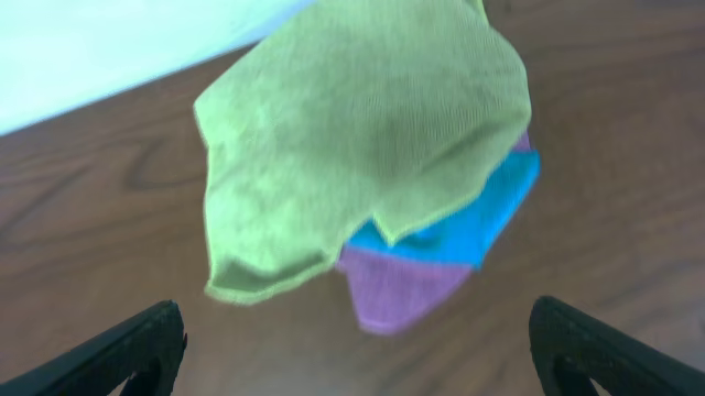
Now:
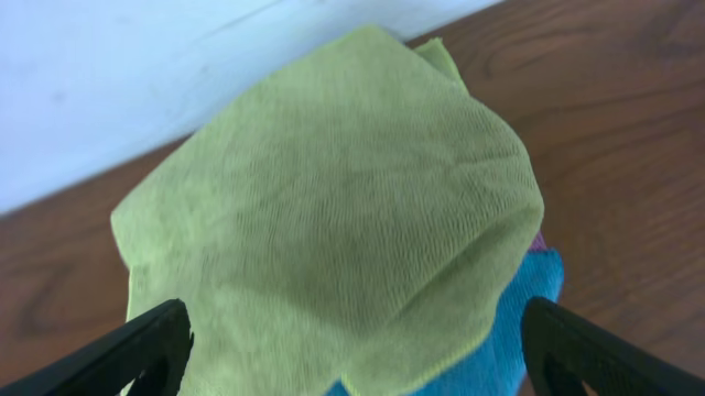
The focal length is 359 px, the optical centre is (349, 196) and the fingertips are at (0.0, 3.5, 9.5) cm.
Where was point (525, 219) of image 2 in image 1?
[516, 120]
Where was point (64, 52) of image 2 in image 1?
out of view
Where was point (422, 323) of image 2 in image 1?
[434, 181]
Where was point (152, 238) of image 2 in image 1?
[229, 122]
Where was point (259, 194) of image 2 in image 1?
[320, 89]
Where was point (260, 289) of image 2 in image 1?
[322, 152]
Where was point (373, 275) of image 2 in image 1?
[404, 144]
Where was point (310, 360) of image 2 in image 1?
[354, 200]
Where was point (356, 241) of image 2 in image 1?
[394, 122]
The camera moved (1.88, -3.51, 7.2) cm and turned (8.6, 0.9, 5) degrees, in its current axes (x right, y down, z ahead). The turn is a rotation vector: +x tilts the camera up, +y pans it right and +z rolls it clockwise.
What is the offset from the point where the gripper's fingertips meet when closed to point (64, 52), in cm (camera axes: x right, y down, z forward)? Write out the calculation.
Same point in image 1: out of view, so can't triangulate
Depth by eye ≈ 20.5 cm
Right of the camera ≈ -16.5 cm
Down from the camera ≈ -8.4 cm
Offset = (right, down, depth) − fingertips = (-16.5, -8.4, 20.5) − (0.0, 3.5, 9.5) = (-16.5, -11.9, 11.0) cm
Between the fingers? no
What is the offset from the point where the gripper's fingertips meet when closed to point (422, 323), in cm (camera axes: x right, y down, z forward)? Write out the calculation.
Same point in image 1: (434, 181)
Lens distortion: small
Corrected for the turn = (434, 181) rotated by (-8.6, -0.9, -5) degrees = (429, 228)
Disparity in y = 228 − 323 = -95 px
Pixels from centre = 228 − 196 = 32 px
Depth = (focal length × move down − pixels from centre × move ahead) ÷ disparity = (359 × (-3.51) − 32 × 7.2) ÷ (-95) = (-1260.09 − 230.4) ÷ (-95) = -1490.49 ÷ (-95) = 15.7 cm
Right of the camera = (x − centre x) × depth ÷ focal length = (422 − 349) × 15.7 ÷ 359 = 3.2 cm
Down from the camera = (y − centre y) × depth ÷ focal length = (323 − 196) × 15.7 ÷ 359 = 5.6 cm
Offset = (right, down, depth) − fingertips = (3.2, 5.6, 15.7) − (0.0, 3.5, 9.5) = (3.2, 2.1, 6.2) cm
Between the fingers? no
